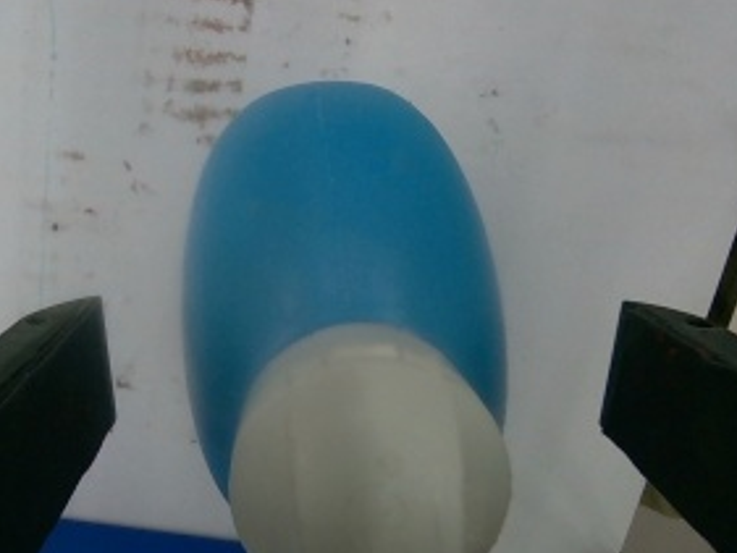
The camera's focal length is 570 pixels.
Q1. How far from the camera would you say the spot at 17,119 is?
A1. 216 mm

Q2. Would the spot at 528,155 be more than 340 mm from the camera in this shot? (Y/N)
A2. N

Q3. What is the range offset of the spot at 465,24 behind the spot at 11,407?
A3. 175 mm

Q4. Could you check which is nearer to the camera, the spot at 465,459 or the spot at 580,399?
A4. The spot at 465,459

Q5. Could you estimate how far the spot at 570,480 is from the camera?
A5. 290 mm

Q6. Q: distance between the spot at 580,399 and the spot at 465,24?
A6. 177 mm

